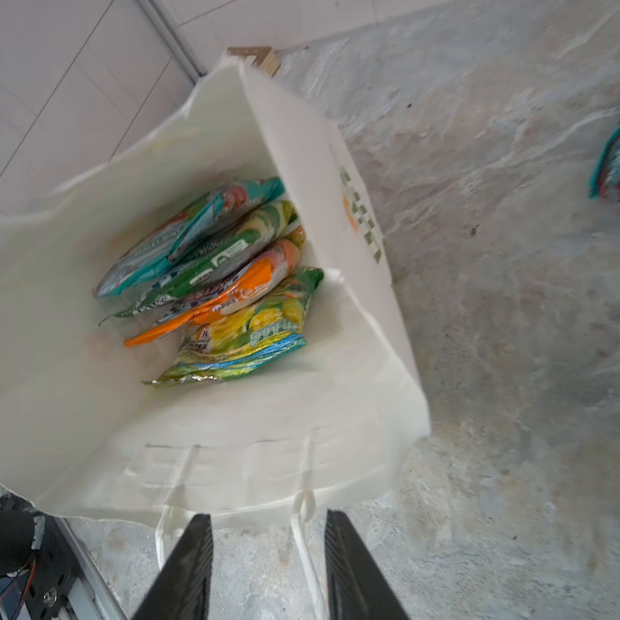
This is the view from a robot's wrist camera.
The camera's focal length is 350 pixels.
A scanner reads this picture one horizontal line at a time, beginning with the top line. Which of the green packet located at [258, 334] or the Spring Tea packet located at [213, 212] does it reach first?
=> the Spring Tea packet
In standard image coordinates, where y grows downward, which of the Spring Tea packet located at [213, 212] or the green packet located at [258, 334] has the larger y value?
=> the green packet
